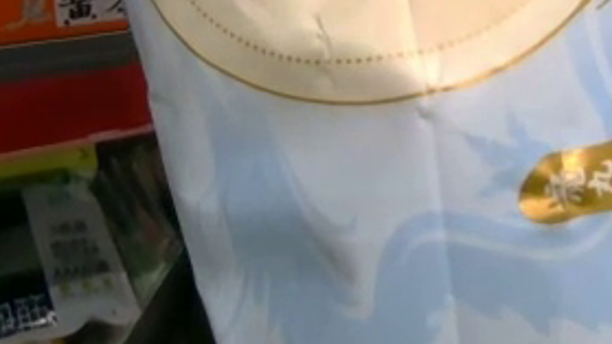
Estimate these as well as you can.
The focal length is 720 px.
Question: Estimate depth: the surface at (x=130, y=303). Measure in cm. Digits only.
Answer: 66.3

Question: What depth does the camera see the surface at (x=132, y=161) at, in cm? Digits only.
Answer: 78.1

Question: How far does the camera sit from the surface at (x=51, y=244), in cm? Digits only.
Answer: 67.4

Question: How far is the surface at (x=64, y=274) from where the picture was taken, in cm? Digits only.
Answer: 65.9

